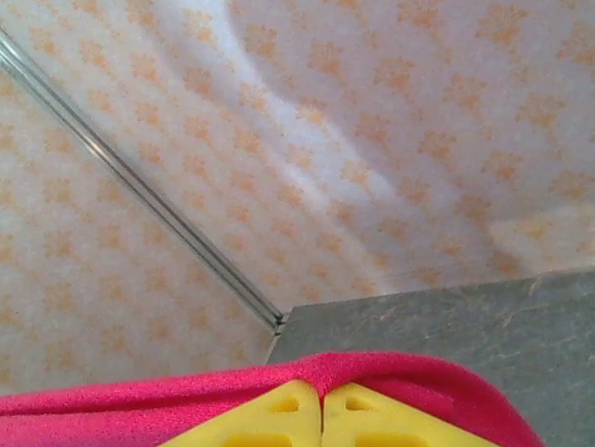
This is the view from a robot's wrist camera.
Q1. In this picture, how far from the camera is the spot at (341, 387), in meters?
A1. About 0.086m.

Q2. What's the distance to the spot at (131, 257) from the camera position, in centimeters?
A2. About 95.0cm.

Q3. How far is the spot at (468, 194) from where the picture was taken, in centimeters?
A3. About 71.2cm.

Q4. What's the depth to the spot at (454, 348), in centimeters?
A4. About 76.2cm.

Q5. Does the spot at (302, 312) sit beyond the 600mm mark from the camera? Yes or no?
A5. Yes.

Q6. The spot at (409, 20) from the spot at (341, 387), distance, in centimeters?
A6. About 56.4cm.

